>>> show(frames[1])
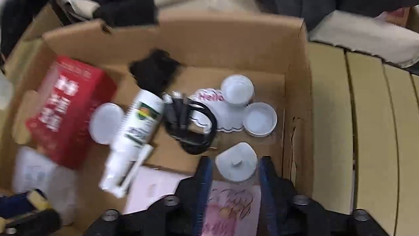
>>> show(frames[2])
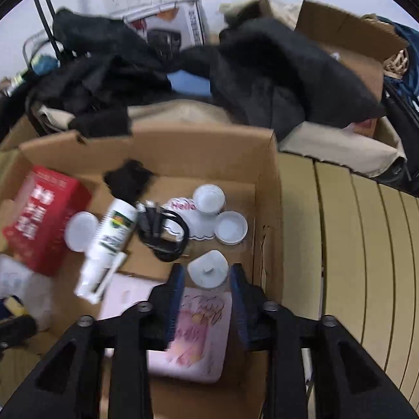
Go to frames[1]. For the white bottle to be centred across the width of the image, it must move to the right.
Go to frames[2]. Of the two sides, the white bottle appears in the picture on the left.
